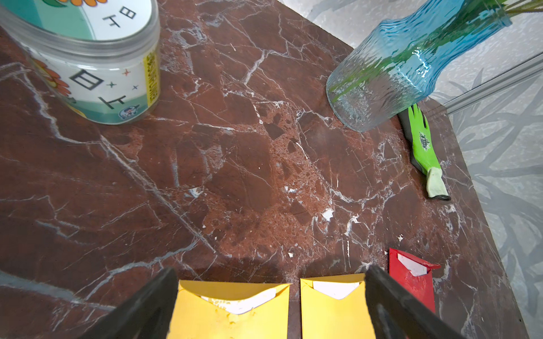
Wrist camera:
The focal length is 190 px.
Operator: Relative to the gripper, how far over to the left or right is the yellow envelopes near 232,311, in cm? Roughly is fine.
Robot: Left 3 centimeters
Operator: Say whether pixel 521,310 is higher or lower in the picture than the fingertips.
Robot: Lower
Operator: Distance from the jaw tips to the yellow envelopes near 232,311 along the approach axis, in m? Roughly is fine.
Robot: 0.04 meters
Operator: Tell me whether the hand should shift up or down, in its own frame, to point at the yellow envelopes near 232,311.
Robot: Down
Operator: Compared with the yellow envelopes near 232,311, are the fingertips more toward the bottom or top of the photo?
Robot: Top
